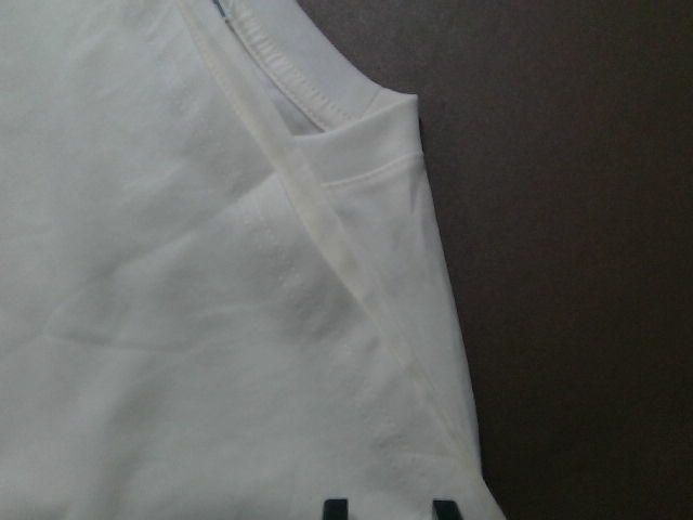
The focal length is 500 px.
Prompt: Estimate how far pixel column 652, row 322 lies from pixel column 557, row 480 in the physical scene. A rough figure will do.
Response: 61 mm

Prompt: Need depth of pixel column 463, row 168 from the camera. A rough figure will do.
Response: 184 mm

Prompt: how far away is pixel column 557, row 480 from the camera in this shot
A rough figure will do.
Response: 162 mm

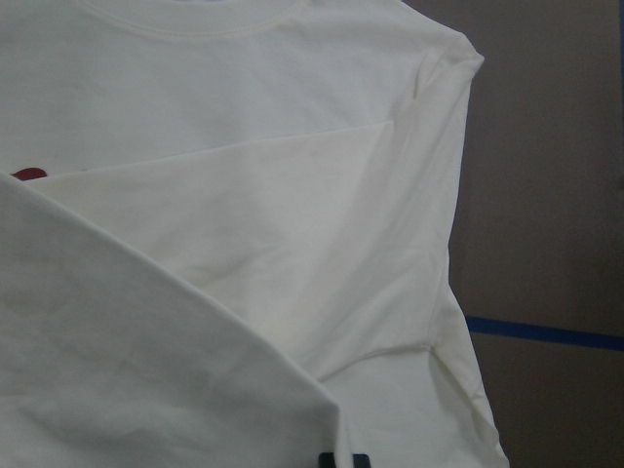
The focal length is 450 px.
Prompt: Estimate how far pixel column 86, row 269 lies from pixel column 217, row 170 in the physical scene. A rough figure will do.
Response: 102 mm

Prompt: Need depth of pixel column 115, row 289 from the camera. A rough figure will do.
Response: 185 mm

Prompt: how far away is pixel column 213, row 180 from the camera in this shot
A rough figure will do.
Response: 262 mm

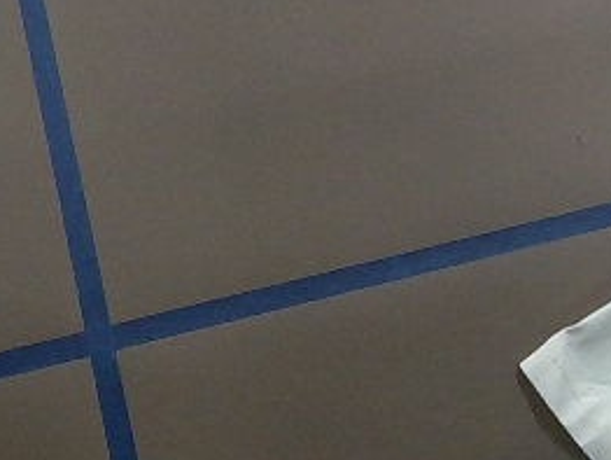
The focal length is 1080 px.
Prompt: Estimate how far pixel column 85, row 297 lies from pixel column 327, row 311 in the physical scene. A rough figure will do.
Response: 94 mm

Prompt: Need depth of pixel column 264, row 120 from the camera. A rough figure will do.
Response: 444 mm

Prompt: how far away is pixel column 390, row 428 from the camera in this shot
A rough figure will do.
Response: 420 mm

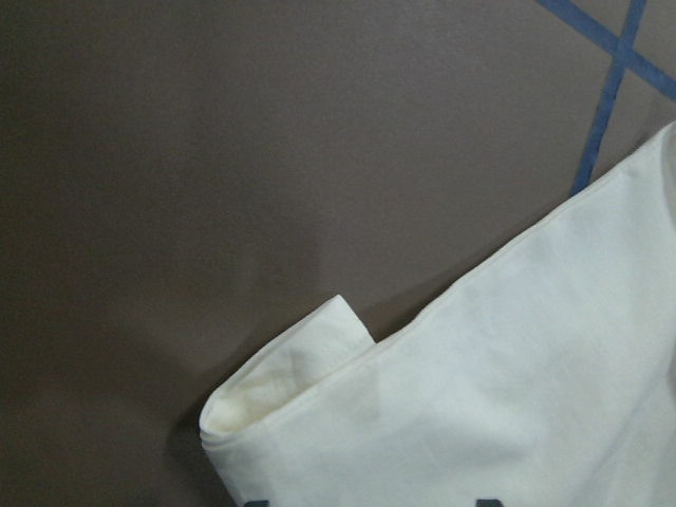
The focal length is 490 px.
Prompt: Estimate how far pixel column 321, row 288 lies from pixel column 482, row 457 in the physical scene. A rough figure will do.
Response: 100 mm

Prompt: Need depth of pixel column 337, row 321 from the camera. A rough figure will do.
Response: 186 mm

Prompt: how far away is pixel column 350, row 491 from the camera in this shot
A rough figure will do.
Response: 184 mm

